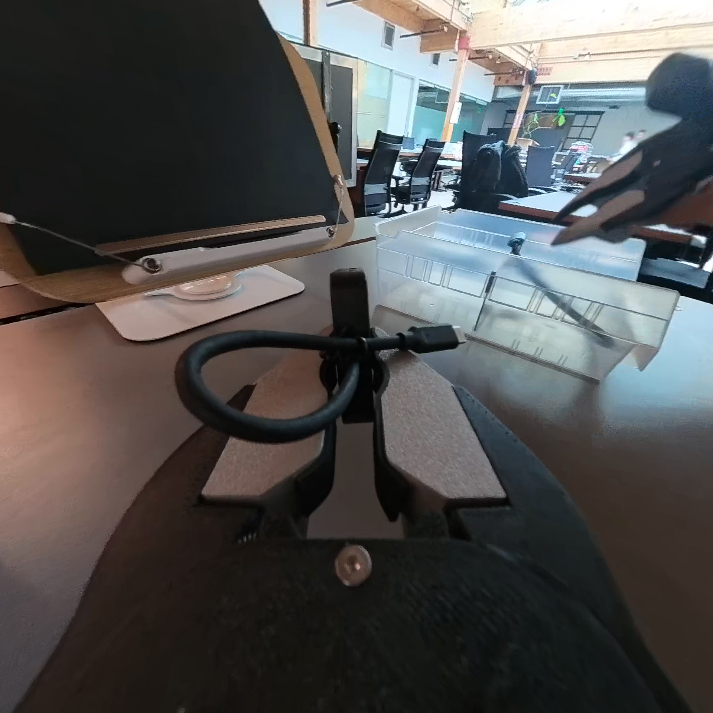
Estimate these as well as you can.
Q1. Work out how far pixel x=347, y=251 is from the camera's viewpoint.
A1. ~59 cm

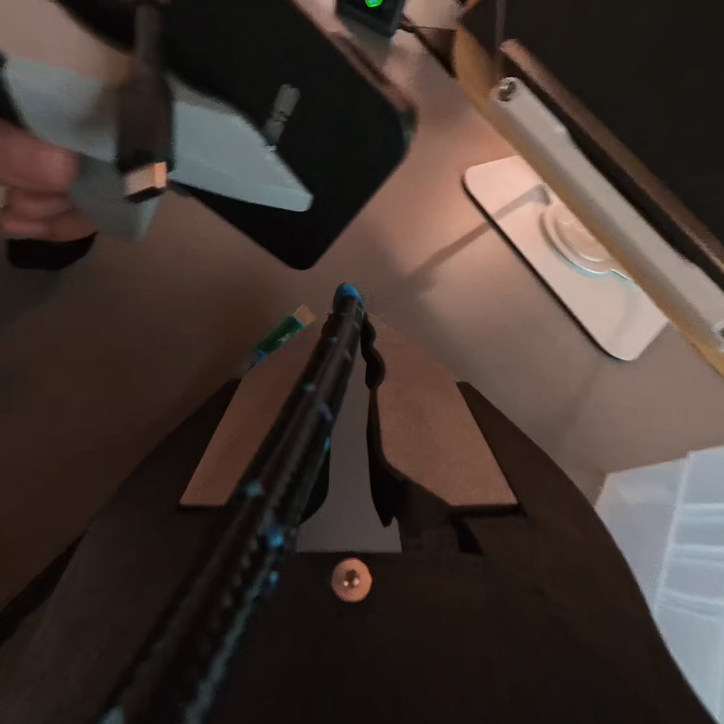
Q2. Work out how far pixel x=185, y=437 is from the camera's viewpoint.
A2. ~8 cm

